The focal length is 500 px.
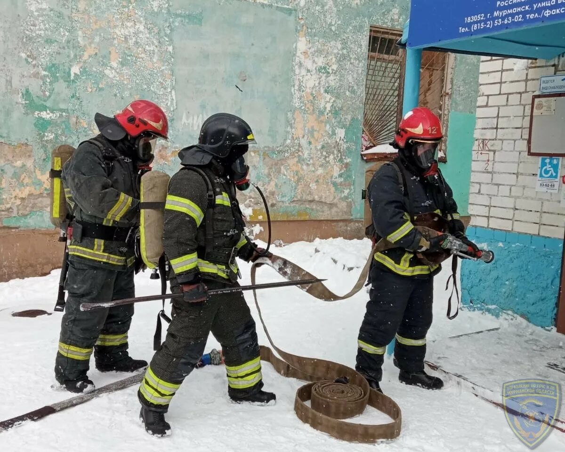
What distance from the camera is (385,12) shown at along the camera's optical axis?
8.19 m

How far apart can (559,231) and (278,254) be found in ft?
12.1

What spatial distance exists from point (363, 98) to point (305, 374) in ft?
18.1

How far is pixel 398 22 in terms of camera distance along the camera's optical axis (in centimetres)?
834

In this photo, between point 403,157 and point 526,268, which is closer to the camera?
point 403,157

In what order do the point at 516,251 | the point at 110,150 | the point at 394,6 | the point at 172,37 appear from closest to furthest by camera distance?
the point at 110,150 → the point at 516,251 → the point at 172,37 → the point at 394,6

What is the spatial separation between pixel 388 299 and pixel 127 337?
2045 mm

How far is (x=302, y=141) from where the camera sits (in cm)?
777

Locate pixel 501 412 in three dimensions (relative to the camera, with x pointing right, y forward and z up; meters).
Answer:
(1.50, 3.44, -1.27)

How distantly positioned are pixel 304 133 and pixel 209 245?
5011 millimetres

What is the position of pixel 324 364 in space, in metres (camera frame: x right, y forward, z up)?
(0.32, 3.86, -1.06)

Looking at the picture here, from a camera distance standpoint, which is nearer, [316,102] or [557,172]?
[557,172]

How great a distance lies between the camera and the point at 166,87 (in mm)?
6695

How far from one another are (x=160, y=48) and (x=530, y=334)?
5.49m

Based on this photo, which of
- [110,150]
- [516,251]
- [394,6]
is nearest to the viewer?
[110,150]

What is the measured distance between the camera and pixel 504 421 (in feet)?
10.9

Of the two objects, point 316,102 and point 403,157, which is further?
point 316,102

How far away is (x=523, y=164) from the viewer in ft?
16.1

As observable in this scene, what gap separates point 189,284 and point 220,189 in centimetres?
61

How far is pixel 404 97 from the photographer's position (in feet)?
13.9

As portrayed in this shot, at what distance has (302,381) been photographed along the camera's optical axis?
12.7 feet

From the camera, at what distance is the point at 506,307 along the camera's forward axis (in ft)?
16.6

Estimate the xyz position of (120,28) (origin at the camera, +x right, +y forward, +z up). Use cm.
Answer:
(-203, 632, 248)
